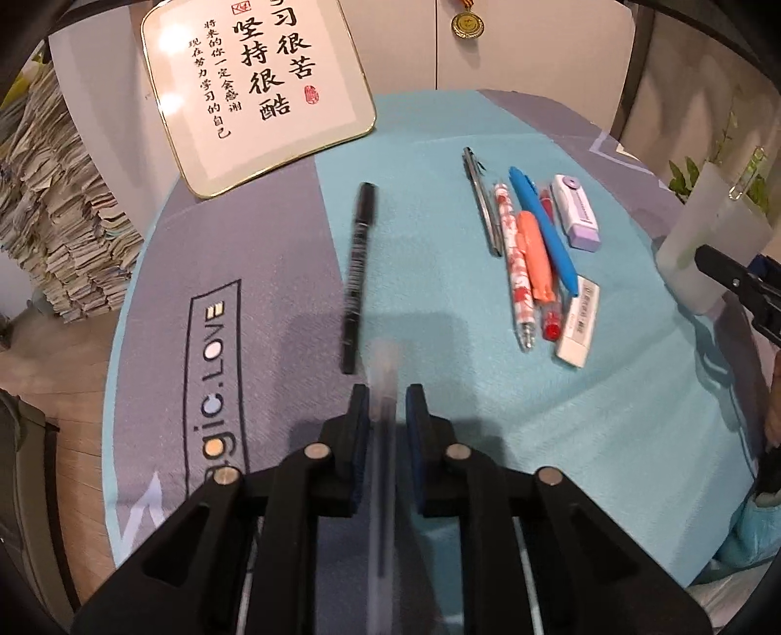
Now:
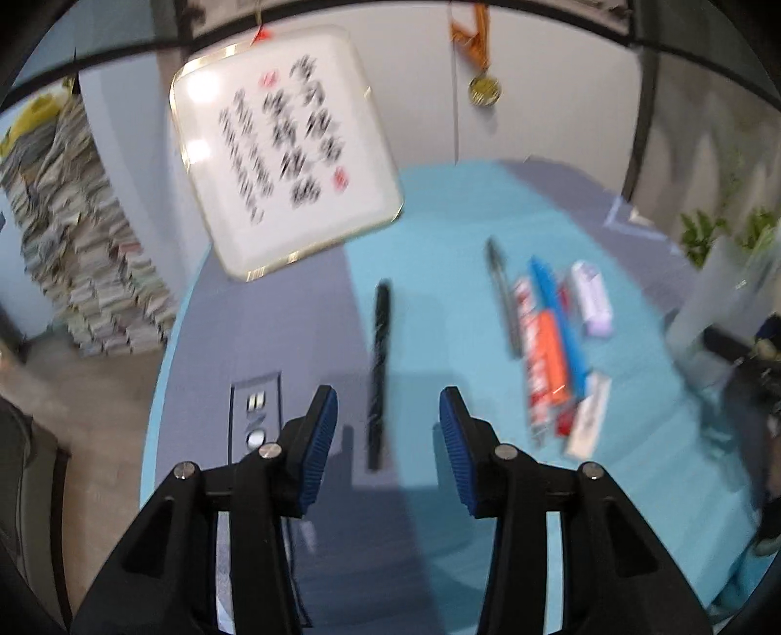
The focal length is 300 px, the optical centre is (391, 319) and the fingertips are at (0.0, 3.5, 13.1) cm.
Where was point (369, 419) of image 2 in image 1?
[340, 316]
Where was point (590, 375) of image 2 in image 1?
[577, 281]
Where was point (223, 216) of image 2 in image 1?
[189, 134]
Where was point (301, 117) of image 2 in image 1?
[272, 40]
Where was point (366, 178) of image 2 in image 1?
[338, 92]
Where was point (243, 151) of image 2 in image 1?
[212, 72]
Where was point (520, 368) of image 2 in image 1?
[500, 267]
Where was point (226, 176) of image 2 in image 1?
[194, 95]
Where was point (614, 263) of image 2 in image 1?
[598, 184]
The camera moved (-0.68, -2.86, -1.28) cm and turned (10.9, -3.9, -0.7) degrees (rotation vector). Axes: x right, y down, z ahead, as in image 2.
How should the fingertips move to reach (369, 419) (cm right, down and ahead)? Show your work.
Same point in image 1: (340, 316)
Lens distortion: too large to triangulate
Depth by eye ≈ 16.4 cm
Right of the camera ≈ -1.3 cm
Down from the camera ≈ 5.7 cm
From the fingertips = (right, down, depth) - fingertips = (-1.3, 5.7, 16.4) - (0.0, 3.5, 13.1) = (-1.3, 2.2, 3.3) cm
If I closed now, would that point be between the fingertips? no
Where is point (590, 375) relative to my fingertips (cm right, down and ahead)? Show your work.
Same point in image 1: (577, 281)
Lens distortion: too large to triangulate
Depth by eye ≈ 15.2 cm
Right of the camera ≈ 12.2 cm
Down from the camera ≈ 3.5 cm
From the fingertips = (right, down, depth) - fingertips = (12.2, 3.5, 15.2) - (0.0, 3.5, 13.1) = (12.2, 0.0, 2.1) cm
If I closed now, would that point be between the fingertips? no
